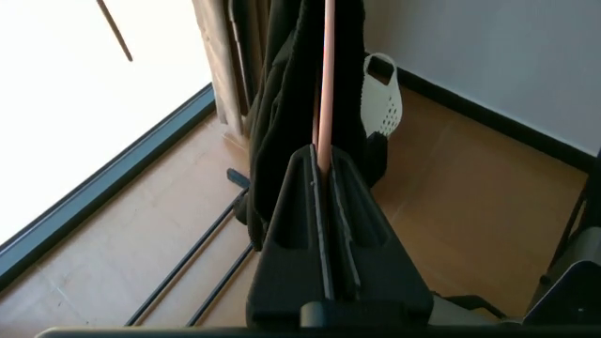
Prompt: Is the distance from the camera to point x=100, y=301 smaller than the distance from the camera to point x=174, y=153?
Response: Yep.

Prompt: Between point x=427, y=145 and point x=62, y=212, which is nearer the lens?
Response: Point x=62, y=212.

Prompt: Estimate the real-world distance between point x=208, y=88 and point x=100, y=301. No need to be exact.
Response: 96 cm.

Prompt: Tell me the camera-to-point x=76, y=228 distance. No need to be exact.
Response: 112 cm.

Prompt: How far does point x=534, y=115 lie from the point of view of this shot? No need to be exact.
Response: 127 cm.

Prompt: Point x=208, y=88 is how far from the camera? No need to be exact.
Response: 145 cm.

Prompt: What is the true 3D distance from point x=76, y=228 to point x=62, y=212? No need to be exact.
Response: 8 cm.

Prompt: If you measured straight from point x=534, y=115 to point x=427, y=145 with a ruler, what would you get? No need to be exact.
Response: 44 cm.

